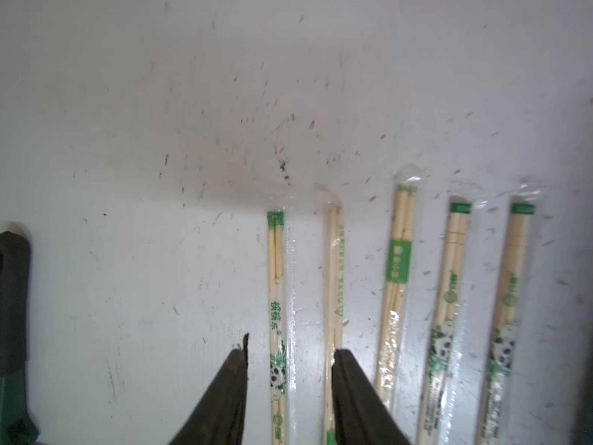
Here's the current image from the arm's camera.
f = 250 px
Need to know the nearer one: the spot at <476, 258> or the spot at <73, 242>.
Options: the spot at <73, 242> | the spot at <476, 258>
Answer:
the spot at <476, 258>
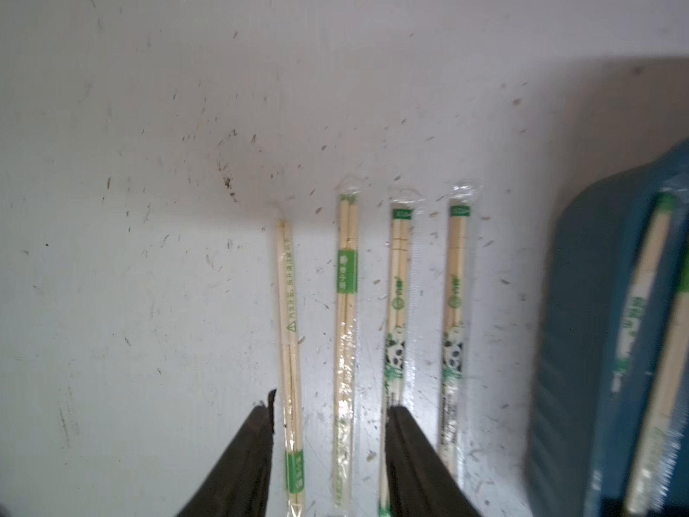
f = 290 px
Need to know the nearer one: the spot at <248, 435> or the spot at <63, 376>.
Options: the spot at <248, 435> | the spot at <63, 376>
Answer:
the spot at <248, 435>
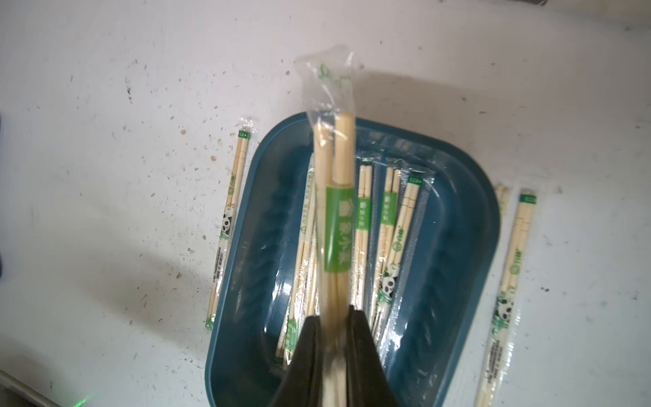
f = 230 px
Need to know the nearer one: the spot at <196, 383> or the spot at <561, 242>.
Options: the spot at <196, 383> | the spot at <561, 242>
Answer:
the spot at <561, 242>
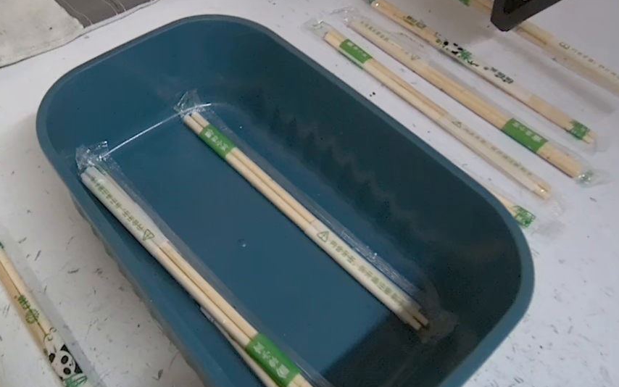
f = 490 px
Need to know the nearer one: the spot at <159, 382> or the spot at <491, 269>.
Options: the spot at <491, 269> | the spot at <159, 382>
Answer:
the spot at <159, 382>
